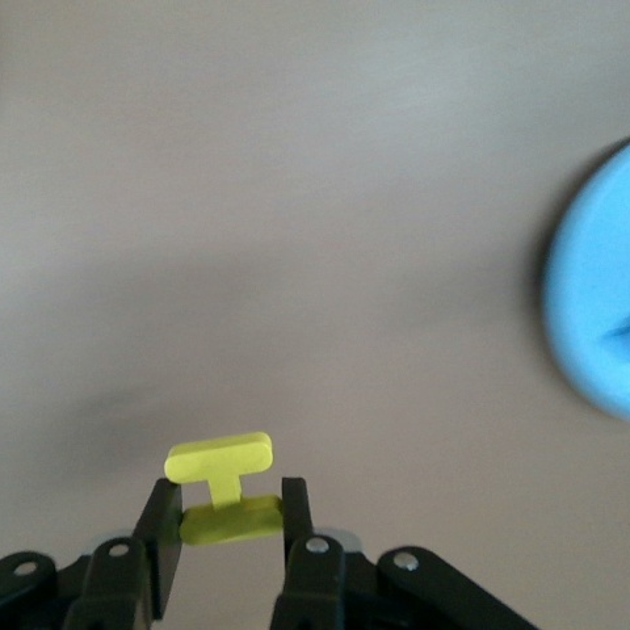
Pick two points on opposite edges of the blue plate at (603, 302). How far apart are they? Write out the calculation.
True size ≈ 16.3 cm
Edges: (610, 158), (610, 414)
Size in pixels = 414 − 158 = 256 px
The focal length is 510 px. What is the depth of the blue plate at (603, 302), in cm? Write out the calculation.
Depth = focal length × true size / size in pixels = 510 × 16.3 / 256 = 32.5 cm
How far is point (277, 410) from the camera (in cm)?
34.9
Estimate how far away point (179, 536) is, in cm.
15.2
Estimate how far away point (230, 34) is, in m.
0.296
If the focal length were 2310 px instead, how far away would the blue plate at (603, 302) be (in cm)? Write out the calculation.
Depth = focal length × true size / size in pixels = 2310 × 16.3 / 256 = 147.1 cm
